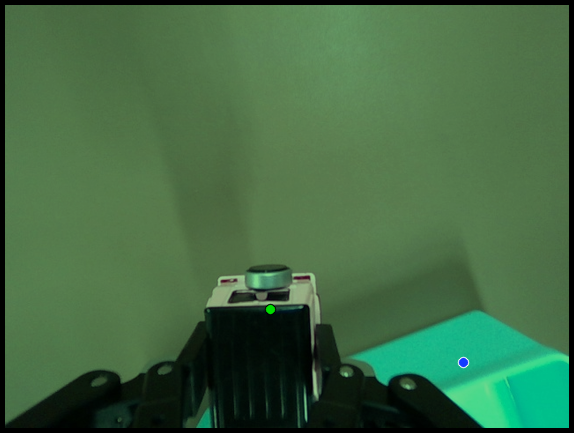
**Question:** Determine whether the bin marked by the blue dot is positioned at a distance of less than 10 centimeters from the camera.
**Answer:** nope

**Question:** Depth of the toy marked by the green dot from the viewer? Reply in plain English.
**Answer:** 14.6 centimeters or so.

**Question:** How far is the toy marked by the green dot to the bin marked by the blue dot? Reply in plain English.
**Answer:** About 18.8 centimeters apart.

